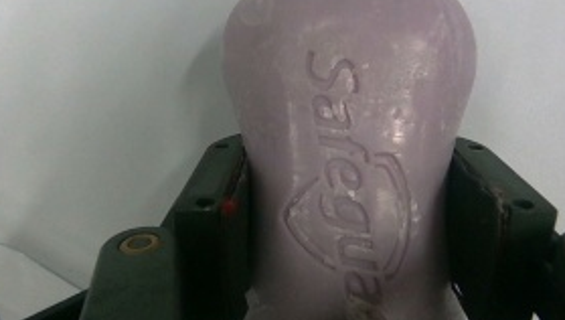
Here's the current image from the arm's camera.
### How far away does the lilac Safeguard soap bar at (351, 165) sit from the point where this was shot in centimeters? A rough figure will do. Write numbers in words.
seven centimetres

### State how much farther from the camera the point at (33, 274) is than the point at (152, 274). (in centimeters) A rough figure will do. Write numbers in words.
six centimetres

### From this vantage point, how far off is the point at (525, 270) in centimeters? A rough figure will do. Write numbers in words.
seven centimetres

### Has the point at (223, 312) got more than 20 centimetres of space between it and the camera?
nope

